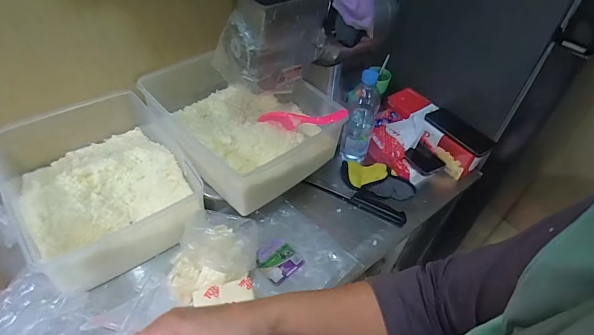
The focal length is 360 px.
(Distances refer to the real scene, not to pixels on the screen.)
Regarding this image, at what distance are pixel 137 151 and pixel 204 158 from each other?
0.223 m

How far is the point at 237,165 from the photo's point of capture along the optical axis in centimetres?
70.8

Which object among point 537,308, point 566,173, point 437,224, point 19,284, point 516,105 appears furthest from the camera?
point 566,173

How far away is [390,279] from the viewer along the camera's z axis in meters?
0.401

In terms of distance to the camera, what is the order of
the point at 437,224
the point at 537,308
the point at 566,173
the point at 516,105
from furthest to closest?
the point at 566,173 → the point at 437,224 → the point at 516,105 → the point at 537,308

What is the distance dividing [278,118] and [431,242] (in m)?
0.703

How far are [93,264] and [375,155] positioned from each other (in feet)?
2.022

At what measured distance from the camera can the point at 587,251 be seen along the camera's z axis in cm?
20.8

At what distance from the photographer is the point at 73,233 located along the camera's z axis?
640mm

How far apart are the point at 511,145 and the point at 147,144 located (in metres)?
0.871

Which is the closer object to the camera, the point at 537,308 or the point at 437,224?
the point at 537,308

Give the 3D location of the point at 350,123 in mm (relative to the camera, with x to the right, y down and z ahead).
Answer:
(120, -100, 820)

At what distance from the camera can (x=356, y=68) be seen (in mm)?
832

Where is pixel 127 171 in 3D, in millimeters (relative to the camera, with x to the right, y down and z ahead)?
(-355, 7, 762)

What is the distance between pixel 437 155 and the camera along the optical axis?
2.873ft

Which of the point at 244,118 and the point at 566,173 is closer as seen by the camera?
the point at 244,118

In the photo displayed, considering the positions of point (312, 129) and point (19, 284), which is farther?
point (312, 129)

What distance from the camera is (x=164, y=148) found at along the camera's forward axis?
74.9 centimetres

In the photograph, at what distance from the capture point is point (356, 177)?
2.651 ft

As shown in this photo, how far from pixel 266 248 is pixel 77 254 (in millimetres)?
314

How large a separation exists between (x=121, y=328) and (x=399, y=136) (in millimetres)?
664

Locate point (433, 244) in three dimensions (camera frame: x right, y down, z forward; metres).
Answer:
(0.445, 0.250, 1.186)

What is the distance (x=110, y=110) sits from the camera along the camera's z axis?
0.822 metres
